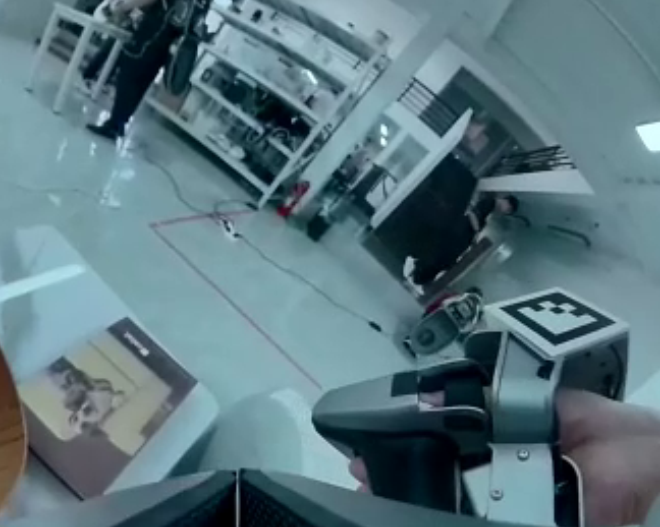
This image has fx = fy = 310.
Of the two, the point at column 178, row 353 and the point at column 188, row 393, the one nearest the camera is the point at column 188, row 393.
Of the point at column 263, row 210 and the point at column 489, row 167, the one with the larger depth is the point at column 489, row 167.
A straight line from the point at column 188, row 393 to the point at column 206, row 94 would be 362 centimetres long.
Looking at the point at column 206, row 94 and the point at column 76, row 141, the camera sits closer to the point at column 76, row 141.
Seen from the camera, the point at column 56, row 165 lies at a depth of 127 centimetres.
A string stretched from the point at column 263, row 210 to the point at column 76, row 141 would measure 177 centimetres.
